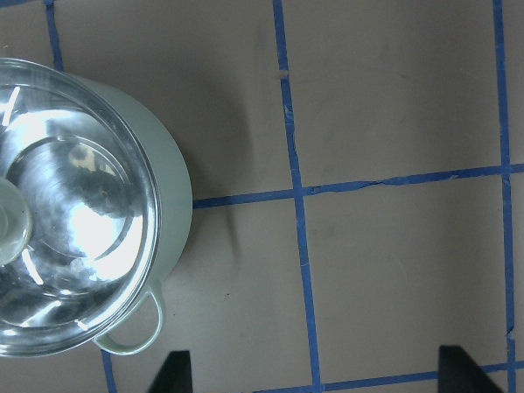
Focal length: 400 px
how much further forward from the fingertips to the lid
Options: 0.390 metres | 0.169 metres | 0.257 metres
0.257 metres
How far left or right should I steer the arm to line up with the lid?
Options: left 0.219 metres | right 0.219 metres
left 0.219 metres
